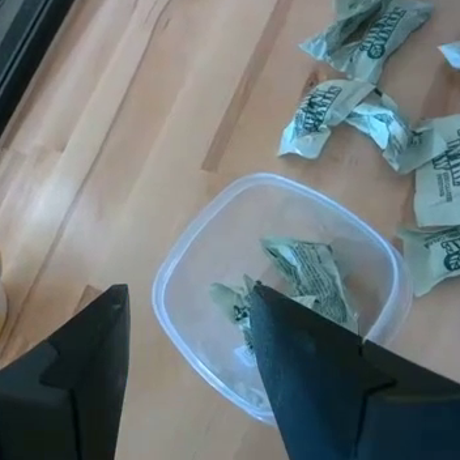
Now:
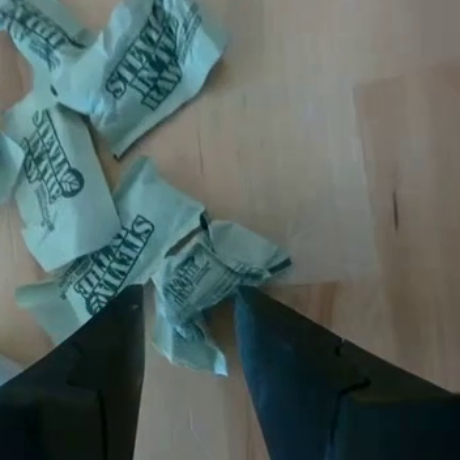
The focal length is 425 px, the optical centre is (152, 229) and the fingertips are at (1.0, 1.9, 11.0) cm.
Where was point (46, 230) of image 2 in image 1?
[443, 199]
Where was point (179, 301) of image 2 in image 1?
out of view
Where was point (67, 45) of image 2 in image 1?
out of view
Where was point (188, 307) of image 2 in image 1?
out of view
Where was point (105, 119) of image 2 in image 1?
out of view
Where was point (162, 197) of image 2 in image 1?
out of view
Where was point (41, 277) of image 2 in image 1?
[413, 227]
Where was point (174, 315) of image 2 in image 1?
out of view
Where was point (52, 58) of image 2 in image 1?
out of view
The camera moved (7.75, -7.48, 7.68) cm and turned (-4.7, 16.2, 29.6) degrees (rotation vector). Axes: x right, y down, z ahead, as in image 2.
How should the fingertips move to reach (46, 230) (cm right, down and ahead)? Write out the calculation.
Same point in image 1: (443, 199)
Lens distortion: small
Without the rotation = (443, 199) rotated by (4.7, -16.2, -29.6) degrees = (247, 73)
Disparity in x = 247 − 46 = 201 px
Pixels from centre = 247 − 152 = 95 px
Depth = (focal length × move right − pixels from centre × move ahead) ÷ disparity = (425 × 7.75 − 95 × 7.68) ÷ 201 = (3293.75 − 729.6) ÷ 201 = 2564.15 ÷ 201 = 12.8 cm
Right of the camera = (x − centre x) × depth ÷ focal length = (46 − 152) × 12.8 ÷ 425 = -3.2 cm
Down from the camera = (y − centre y) × depth ÷ focal length = (230 − 229) × 12.8 ÷ 425 = 0.0 cm
Offset = (right, down, depth) − fingertips = (-3.2, 0.0, 12.8) − (1.0, 1.9, 11.0) = (-4.2, -1.9, 1.8) cm
If I closed now, would that point be between the fingertips? no
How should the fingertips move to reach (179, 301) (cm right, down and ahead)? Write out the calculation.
Same point in image 1: out of view, so can't triangulate
Estimated depth ≈ 10.8 cm
Right of the camera = (x − centre x) × depth ÷ focal length = (179 − 152) × 10.8 ÷ 425 = 0.7 cm
Down from the camera = (y − centre y) × depth ÷ focal length = (301 − 229) × 10.8 ÷ 425 = 1.8 cm
Offset = (right, down, depth) − fingertips = (0.7, 1.8, 10.8) − (1.0, 1.9, 11.0) = (-0.3, -0.1, -0.2) cm
If I closed now, would that point be between the fingertips? yes
